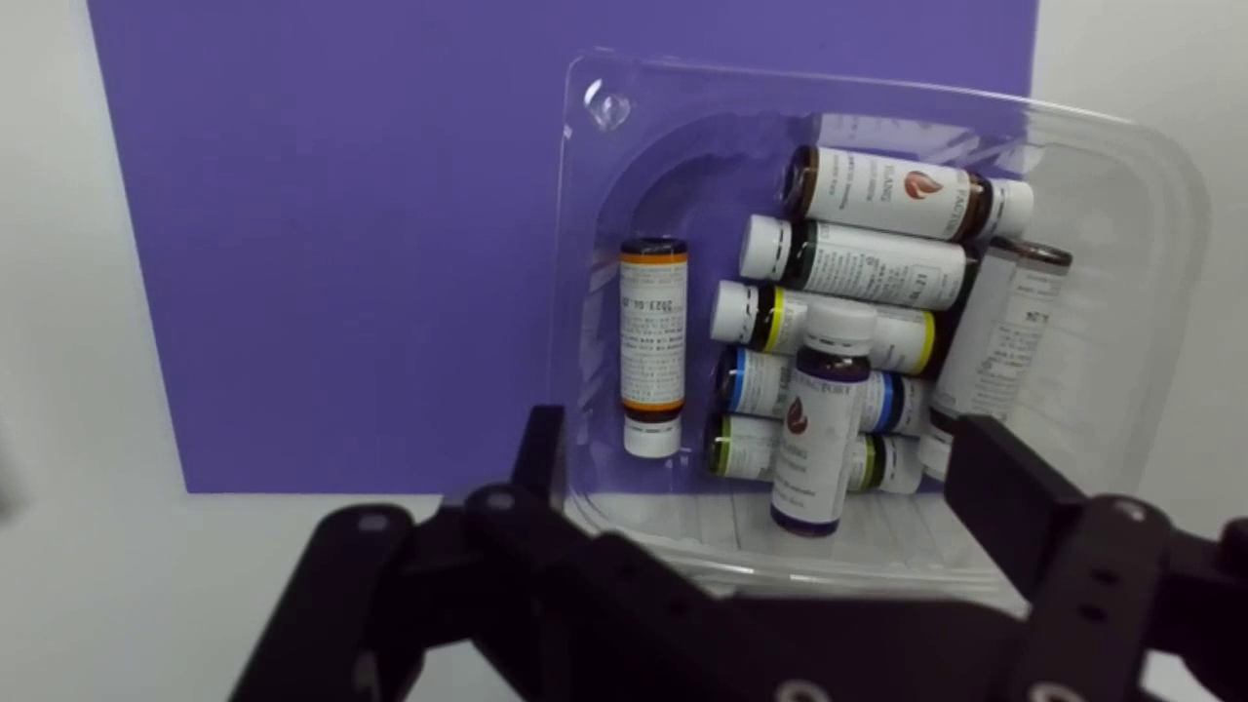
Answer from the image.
Whats the length of the orange-banded bottle
In inches, please. 3.2
If you stretched a string from the orange-banded bottle seen at (653, 336) straight to the colourless bowl seen at (1121, 331), how long would it be? In inches, please. 7.3
the orange-banded bottle how wide
In inches, please. 0.9
How far back from the lens is the orange-banded bottle? In inches, please. 9.8
